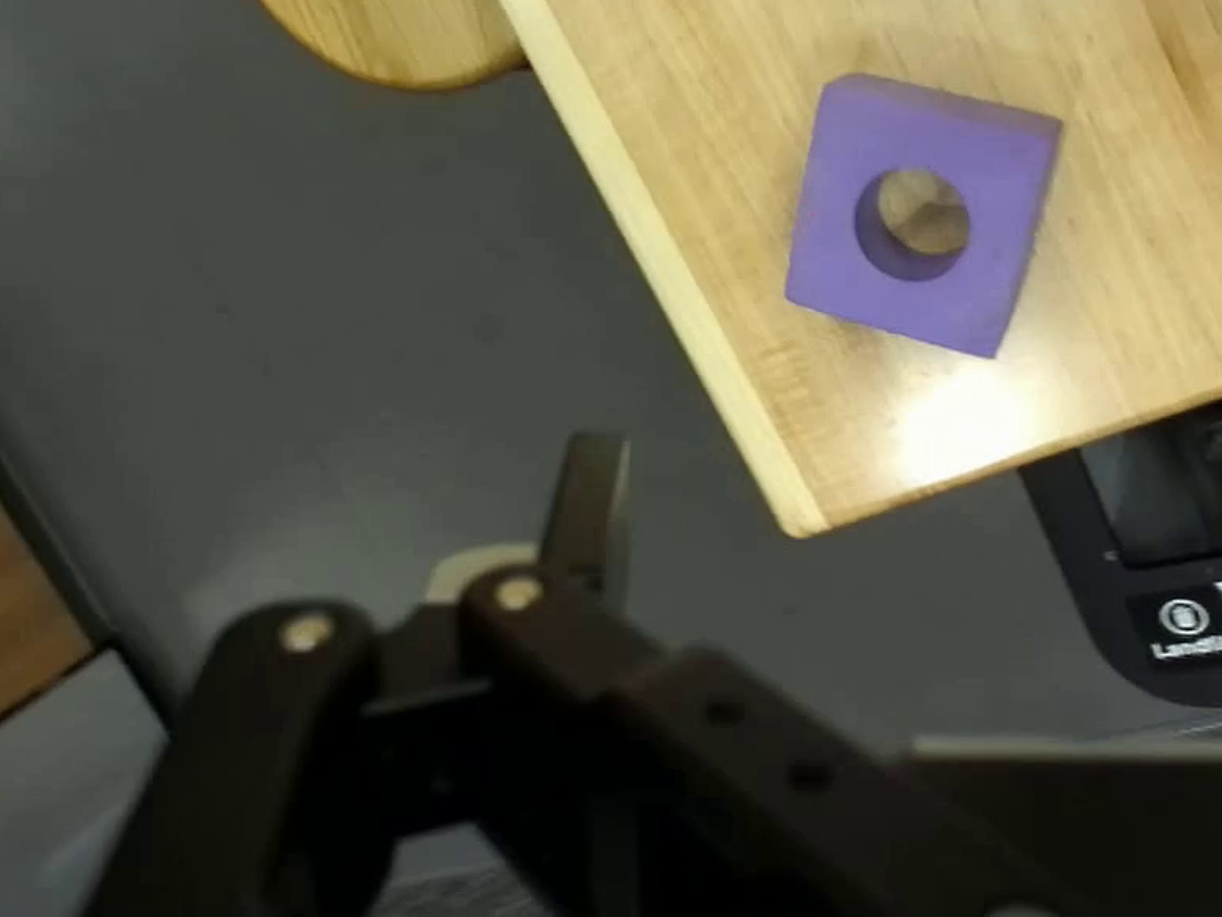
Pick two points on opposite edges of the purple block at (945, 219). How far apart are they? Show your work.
Real size: about 7.8 cm
Opposite edges: (802, 184), (1034, 242)
Apparent size = sqrt((1034 - 802)^2 + (242 - 184)^2) = 239 px
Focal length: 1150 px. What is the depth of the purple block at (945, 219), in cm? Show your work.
Distance = focal length * real size / apparent size = 1150 * 7.8 / 239 = 37.5 cm
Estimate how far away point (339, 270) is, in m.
1.816
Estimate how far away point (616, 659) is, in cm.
10.1
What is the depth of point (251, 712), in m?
0.095
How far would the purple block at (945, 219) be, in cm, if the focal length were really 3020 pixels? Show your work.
Distance = focal length * real size / apparent size = 3020 * 7.8 / 239 = 98.6 cm
